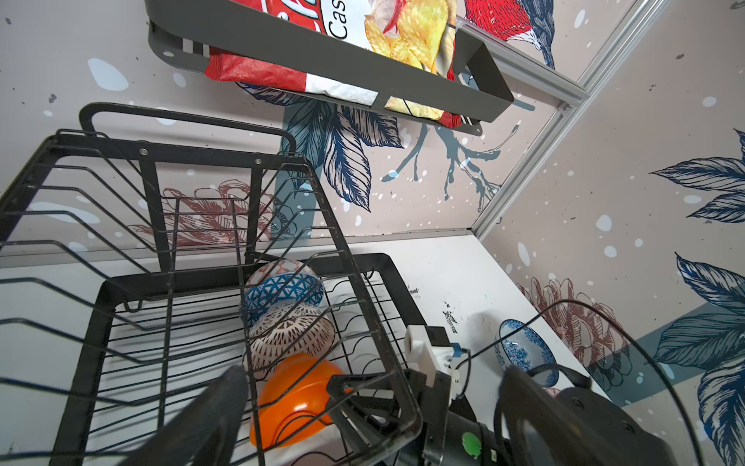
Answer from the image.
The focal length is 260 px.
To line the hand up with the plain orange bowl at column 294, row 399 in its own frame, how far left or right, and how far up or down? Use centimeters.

8.4 cm left, 20.6 cm down

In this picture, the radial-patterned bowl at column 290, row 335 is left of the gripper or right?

left

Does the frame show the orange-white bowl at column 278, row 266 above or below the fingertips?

above

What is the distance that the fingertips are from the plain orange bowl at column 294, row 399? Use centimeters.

25.4 cm

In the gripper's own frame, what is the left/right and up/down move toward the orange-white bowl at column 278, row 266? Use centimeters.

12.1 cm left, 11.3 cm down

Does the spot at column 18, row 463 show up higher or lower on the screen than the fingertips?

lower

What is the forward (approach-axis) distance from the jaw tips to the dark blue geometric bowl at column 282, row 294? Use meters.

0.209 m

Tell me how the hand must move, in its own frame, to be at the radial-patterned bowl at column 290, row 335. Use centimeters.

9.2 cm left, 15.7 cm down, 16.3 cm forward

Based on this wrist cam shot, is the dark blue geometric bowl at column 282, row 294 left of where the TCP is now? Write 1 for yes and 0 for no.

1

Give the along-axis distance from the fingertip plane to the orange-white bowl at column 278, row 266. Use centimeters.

23.2 cm

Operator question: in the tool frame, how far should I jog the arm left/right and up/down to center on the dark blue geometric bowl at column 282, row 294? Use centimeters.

11.2 cm left, 13.8 cm down

